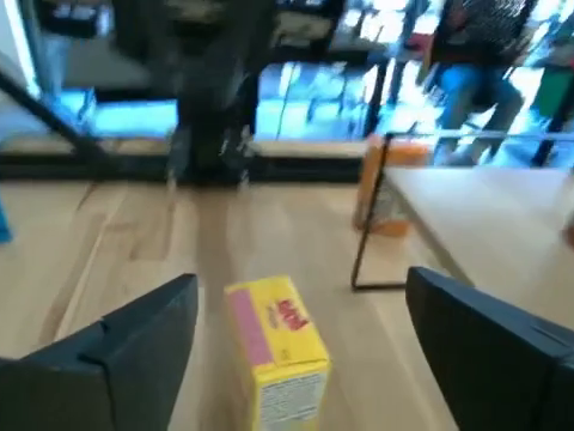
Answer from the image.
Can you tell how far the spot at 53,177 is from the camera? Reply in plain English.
From the viewpoint of this photo, the spot at 53,177 is 0.562 m away.
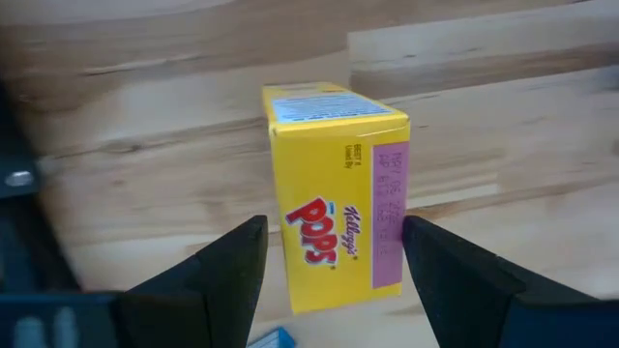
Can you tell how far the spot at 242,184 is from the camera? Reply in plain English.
From the viewpoint of this photo, the spot at 242,184 is 0.225 m away.
